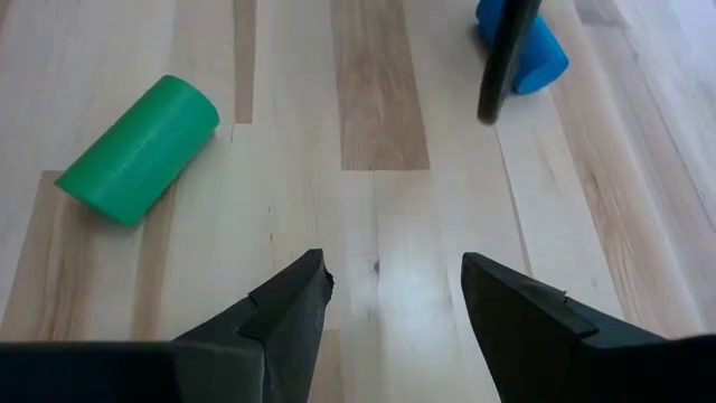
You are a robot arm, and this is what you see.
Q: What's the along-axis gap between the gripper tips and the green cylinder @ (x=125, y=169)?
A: About 37 mm.
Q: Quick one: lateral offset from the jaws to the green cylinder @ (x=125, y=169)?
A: 100 mm to the left.
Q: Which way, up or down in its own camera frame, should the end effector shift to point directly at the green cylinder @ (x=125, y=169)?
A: Up.
